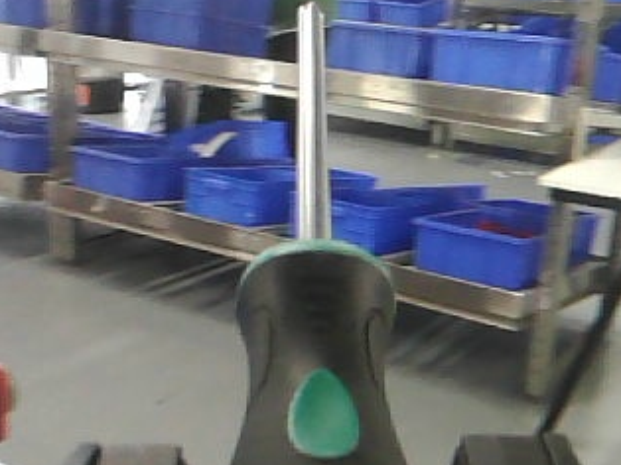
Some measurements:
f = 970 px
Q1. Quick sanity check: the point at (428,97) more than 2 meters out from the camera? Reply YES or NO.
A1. YES

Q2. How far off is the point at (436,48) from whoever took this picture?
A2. 2.5 meters

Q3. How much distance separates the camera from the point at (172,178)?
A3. 3.4 meters

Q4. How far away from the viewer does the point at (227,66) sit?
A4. 2.9 meters

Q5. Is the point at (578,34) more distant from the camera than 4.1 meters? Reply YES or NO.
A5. NO

